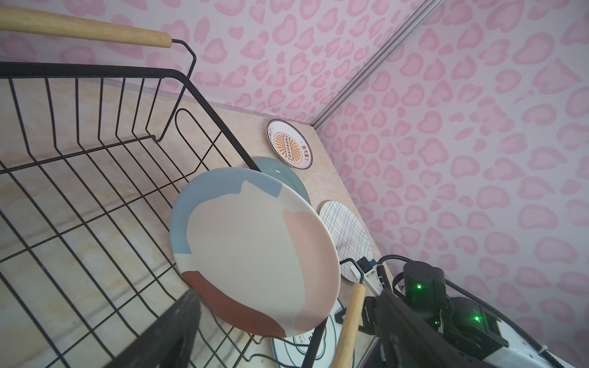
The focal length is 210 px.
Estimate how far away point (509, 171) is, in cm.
58.8
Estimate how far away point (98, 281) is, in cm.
27.7
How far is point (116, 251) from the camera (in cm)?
30.3
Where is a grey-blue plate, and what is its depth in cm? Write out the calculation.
Location: (273, 167)
Opposite edges: (258, 158), (306, 190)
Size in the image = √((306 - 258)² + (190 - 158)²) = 58 px
True size ≈ 17.5 cm
Depth = focal length × true size / size in the image = 210 × 17.5 / 58 = 63.4 cm
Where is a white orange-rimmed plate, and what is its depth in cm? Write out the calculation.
Location: (289, 143)
Opposite edges: (270, 120), (308, 168)
Size in the image = √((308 - 270)² + (168 - 120)²) = 61 px
True size ≈ 20.0 cm
Depth = focal length × true size / size in the image = 210 × 20.0 / 61 = 68.9 cm
